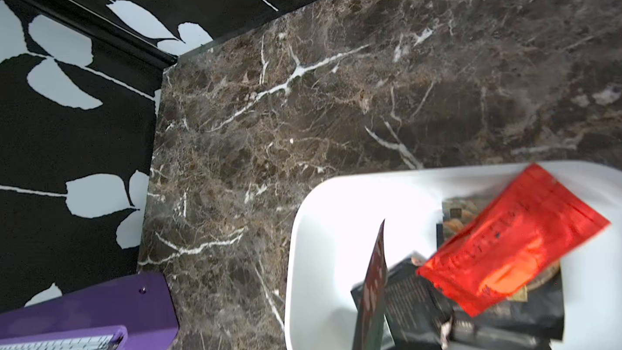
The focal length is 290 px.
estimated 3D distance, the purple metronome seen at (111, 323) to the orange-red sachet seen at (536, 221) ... 48.8 cm.
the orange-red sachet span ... 10.1 cm.
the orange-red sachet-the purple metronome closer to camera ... The orange-red sachet.
